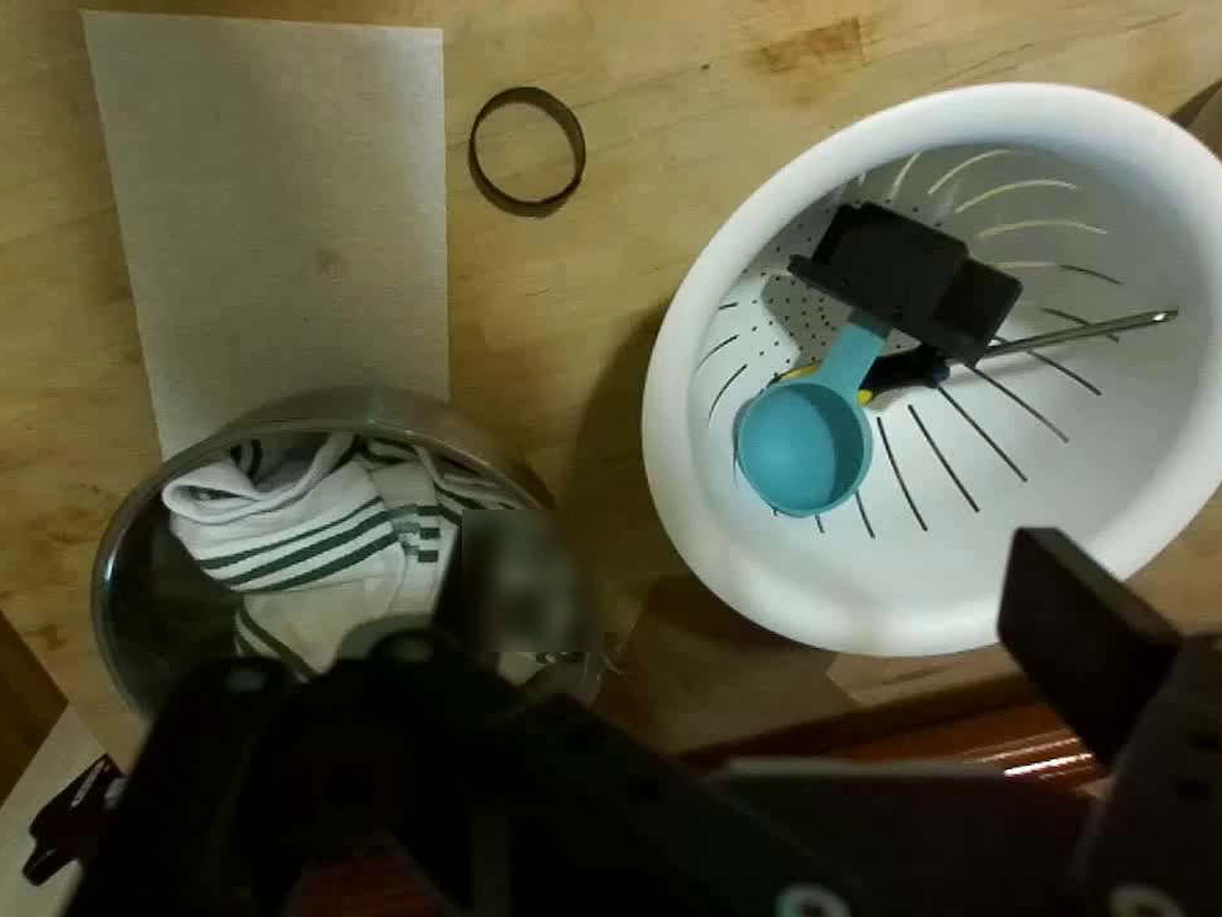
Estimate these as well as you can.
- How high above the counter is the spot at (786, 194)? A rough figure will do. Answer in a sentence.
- Relative to the counter, the height of the spot at (786, 194) is 15 cm.
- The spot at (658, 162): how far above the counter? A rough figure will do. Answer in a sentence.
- Measured up from the counter, the spot at (658, 162) is at 0 cm.
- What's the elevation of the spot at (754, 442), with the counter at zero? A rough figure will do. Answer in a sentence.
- Relative to the counter, the height of the spot at (754, 442) is 6 cm.
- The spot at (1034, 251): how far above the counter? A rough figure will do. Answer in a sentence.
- The spot at (1034, 251) is 4 cm above the counter.
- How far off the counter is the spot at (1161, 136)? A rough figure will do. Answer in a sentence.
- The spot at (1161, 136) is 16 cm above the counter.
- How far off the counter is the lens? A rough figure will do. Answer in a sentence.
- The lens's height over the counter is 52 cm.
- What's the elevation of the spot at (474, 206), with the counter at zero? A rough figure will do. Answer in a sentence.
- Relative to the counter, the height of the spot at (474, 206) is 0 cm.
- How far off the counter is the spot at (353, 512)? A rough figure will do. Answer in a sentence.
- The spot at (353, 512) is 9 cm above the counter.
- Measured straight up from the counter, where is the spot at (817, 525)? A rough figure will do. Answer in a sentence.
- Measured up from the counter, the spot at (817, 525) is at 8 cm.
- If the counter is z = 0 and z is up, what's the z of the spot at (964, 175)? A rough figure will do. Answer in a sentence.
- Relative to the counter, the height of the spot at (964, 175) is 4 cm.
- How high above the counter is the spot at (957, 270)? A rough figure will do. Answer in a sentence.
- Measured up from the counter, the spot at (957, 270) is at 10 cm.
